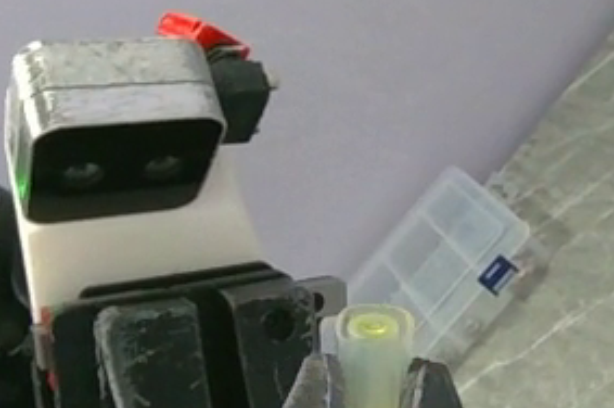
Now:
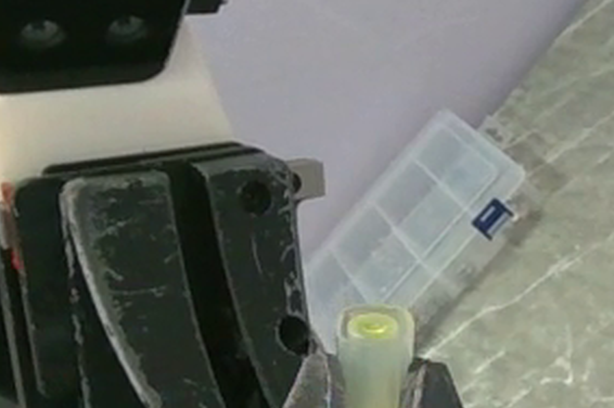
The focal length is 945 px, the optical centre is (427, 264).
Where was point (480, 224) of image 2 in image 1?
[486, 281]
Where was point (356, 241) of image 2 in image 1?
[367, 297]
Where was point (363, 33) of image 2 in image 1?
[371, 93]
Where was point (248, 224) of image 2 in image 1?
moved
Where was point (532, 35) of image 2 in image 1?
[539, 90]
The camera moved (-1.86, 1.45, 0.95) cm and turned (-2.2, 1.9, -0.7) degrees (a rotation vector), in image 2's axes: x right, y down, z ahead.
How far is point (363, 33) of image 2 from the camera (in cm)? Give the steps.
Same point in image 1: (371, 93)
Lens distortion: small
Without the rotation = (371, 93) rotated by (2.2, -1.9, 0.7) degrees = (341, 54)
Shift in x = 341 - 363 = -22 px
Pixels from centre = 341 - 427 = -86 px
Depth = (focal length · move right - pixels from centre · move ahead) / shift = (945 · (-1.86) - (-86) · 0.95) / (-22) = (-1757.7 - (-81.7)) / (-22) = -1676 / (-22) = 76.2 cm
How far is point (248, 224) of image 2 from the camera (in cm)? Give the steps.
Same point in image 1: it moved, so can't triangulate
Depth by eye ≈ 21.5 cm
